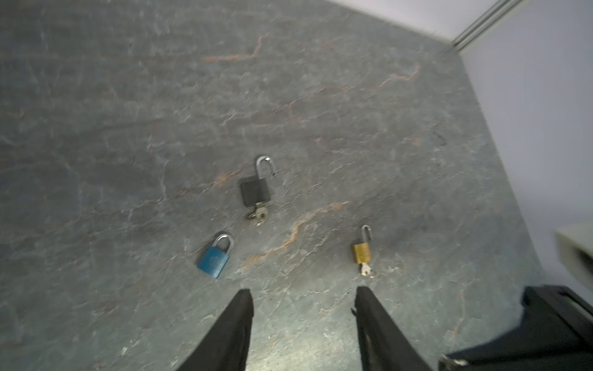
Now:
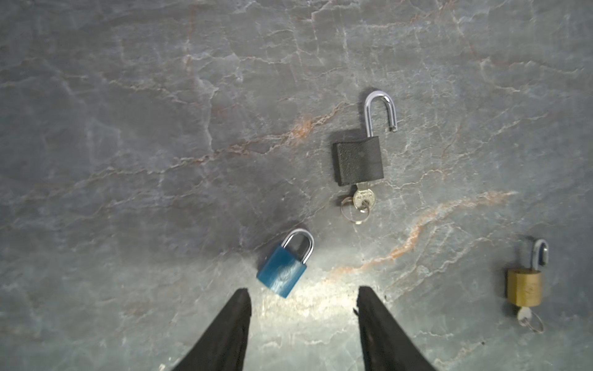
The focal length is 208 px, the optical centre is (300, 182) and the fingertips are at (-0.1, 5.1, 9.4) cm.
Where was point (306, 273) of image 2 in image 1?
[230, 263]
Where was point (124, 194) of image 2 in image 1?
[102, 227]
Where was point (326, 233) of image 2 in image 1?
[241, 236]
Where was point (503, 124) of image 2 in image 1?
[334, 168]
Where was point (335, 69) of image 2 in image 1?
[239, 146]
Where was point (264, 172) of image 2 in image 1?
[200, 204]
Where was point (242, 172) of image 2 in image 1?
[185, 206]
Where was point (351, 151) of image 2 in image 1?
[250, 186]
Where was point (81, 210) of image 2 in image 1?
[68, 241]
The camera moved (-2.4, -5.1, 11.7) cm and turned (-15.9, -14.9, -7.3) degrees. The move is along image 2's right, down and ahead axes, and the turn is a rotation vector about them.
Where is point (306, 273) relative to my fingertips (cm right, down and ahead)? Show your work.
Match in image 1: (230, 263)
Lens distortion: small
Corrected for the turn = (230, 263) rotated by (15.9, 14.9, 7.3) degrees = (284, 194)
Shift in y = 194 - 273 = -79 px
Pixels from centre = 194 - 182 = 12 px
Depth = (focal length * move down - pixels from centre * move ahead) / shift = (208 * (-5.1) - 12 * 11.7) / (-79) = (-1060.8 - 140.4) / (-79) = -1201.2 / (-79) = 15.2 cm
Right of the camera ~ 0.4 cm
Down from the camera ~ 6.2 cm
From the fingertips = (right, down, depth) - fingertips = (0.4, 6.2, 15.2) - (-0.1, 5.1, 9.4) = (0.5, 1.1, 5.8) cm
Between the fingers? no
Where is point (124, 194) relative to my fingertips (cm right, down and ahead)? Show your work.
Match in image 1: (102, 227)
Lens distortion: small
Corrected for the turn = (102, 227) rotated by (15.9, 14.9, 7.3) degrees = (187, 148)
Shift in x = 187 - 124 = 63 px
Pixels from centre = 187 - 300 = -113 px
Depth = (focal length * move right - pixels from centre * move ahead) / shift = (208 * (-2.4) - (-113) * 11.7) / 63 = (-499.2 - (-1322.1)) / 63 = 822.9 / 63 = 13.1 cm
Right of the camera = (x - centre x) * depth / focal length = (124 - 300) * 13.1 / 208 = -11.1 cm
Down from the camera = (y - centre y) * depth / focal length = (194 - 182) * 13.1 / 208 = 0.8 cm
From the fingertips = (right, down, depth) - fingertips = (-11.1, 0.8, 13.1) - (-0.1, 5.1, 9.4) = (-11.0, -4.3, 3.7) cm
Between the fingers? no
